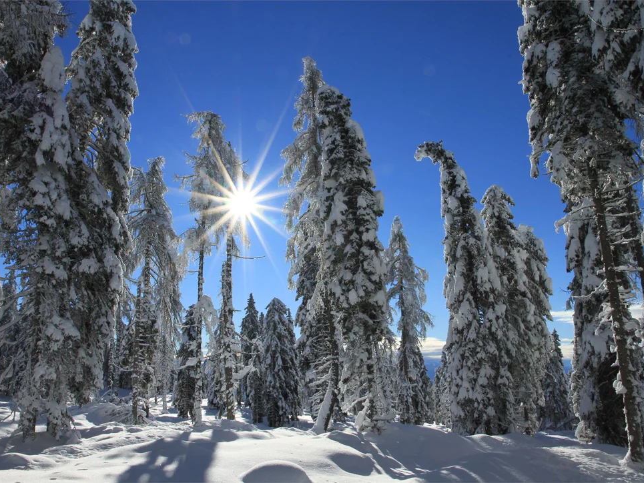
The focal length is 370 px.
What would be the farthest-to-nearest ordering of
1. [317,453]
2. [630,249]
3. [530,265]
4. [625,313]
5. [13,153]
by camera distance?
[530,265], [630,249], [625,313], [13,153], [317,453]

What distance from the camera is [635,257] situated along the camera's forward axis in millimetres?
14607

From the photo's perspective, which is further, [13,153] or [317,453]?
[13,153]

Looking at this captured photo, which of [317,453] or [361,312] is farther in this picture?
[361,312]

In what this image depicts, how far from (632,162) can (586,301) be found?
7.38 meters

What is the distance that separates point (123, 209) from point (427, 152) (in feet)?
46.9

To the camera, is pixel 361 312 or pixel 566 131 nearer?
pixel 566 131

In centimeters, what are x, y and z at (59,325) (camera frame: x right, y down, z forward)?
(-684, 218, 979)

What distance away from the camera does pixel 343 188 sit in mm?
14074

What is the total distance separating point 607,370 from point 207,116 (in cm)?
1991

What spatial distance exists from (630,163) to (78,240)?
1566 centimetres

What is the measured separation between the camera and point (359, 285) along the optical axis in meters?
13.0

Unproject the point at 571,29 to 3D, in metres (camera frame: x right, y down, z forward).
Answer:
(7.63, -6.50, 11.23)

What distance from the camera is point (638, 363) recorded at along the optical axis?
45.5 ft

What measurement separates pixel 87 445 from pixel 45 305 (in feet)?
12.1

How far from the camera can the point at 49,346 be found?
31.9ft

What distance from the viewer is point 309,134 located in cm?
1626

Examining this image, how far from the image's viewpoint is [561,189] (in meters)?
11.7

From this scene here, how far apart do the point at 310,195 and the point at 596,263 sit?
12.3 meters

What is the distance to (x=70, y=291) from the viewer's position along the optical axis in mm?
10284

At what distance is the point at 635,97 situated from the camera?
9.16m

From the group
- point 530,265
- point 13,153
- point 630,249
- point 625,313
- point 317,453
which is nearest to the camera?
point 317,453

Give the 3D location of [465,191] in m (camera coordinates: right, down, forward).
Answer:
(7.06, -2.45, 18.14)
